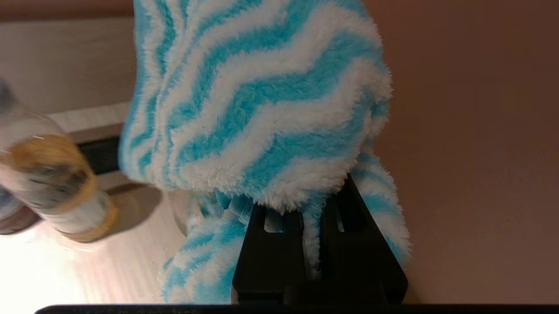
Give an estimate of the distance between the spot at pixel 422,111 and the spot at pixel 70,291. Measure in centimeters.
41.9

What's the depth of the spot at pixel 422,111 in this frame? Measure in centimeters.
19.0

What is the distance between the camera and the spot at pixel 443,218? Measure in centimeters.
19.4

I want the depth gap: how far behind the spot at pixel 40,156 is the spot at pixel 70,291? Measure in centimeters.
8.6

